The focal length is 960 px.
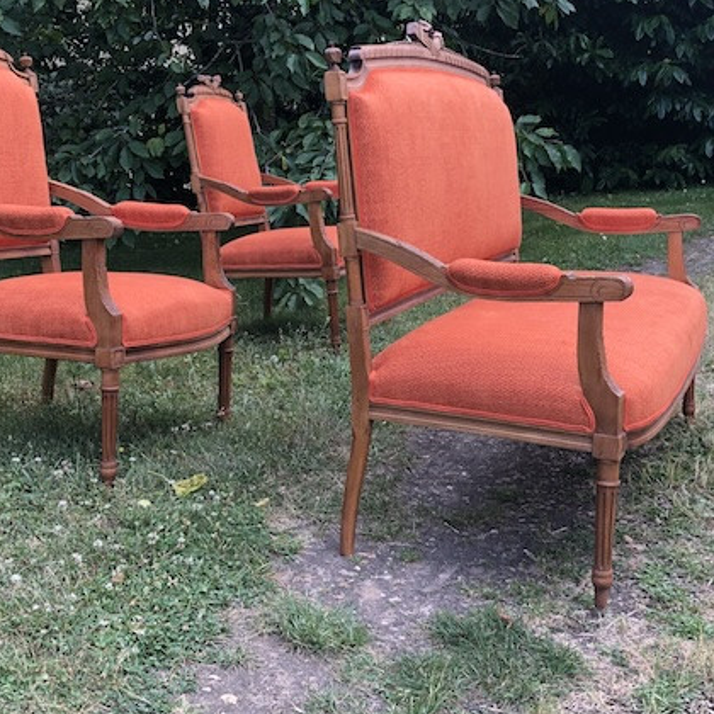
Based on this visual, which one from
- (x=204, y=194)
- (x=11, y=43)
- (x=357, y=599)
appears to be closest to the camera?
(x=357, y=599)

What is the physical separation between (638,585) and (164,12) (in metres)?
4.65

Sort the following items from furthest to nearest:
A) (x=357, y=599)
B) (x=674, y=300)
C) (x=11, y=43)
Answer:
(x=11, y=43) > (x=674, y=300) > (x=357, y=599)

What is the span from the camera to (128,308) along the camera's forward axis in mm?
2589

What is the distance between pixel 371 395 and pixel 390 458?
73 centimetres

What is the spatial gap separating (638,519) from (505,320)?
0.61 meters

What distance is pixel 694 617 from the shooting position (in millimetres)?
1898

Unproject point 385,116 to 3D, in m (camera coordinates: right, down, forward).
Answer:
(0.06, -0.54, 2.14)

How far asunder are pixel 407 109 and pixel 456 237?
0.35m

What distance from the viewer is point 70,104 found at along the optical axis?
6.07 m

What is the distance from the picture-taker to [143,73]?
19.4 feet

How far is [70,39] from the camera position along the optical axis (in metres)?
6.02

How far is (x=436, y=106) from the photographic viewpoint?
2.38 metres

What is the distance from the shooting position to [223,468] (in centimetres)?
266

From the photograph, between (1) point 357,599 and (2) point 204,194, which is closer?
(1) point 357,599

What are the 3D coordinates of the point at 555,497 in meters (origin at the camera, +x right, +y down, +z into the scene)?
(0.52, 0.37, 2.53)

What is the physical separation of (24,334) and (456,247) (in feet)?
3.92

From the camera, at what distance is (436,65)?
2.55 meters

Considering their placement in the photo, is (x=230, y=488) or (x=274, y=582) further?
(x=230, y=488)

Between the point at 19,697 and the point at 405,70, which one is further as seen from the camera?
the point at 405,70

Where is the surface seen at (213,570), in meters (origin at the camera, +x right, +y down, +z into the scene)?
(-0.31, 0.46, 2.10)

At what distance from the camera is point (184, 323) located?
2746 millimetres

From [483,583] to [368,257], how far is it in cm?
76
